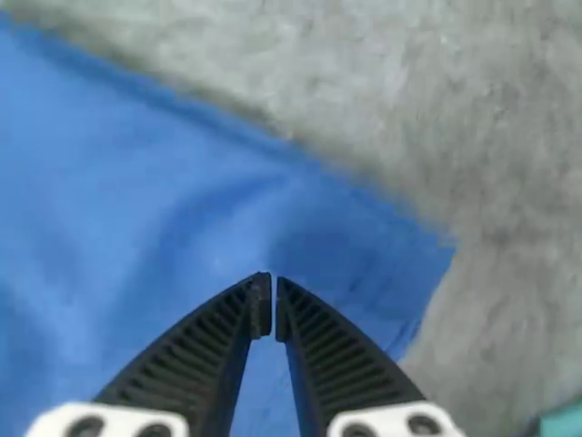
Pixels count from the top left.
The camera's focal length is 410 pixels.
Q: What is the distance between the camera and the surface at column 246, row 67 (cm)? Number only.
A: 13.9
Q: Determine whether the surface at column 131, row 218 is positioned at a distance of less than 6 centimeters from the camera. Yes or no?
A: no
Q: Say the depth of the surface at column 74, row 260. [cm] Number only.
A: 14.5
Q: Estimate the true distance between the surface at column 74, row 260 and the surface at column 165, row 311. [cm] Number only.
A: 3.6
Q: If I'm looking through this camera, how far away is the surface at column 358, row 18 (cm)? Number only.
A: 13.7
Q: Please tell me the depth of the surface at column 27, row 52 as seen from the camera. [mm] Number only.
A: 134
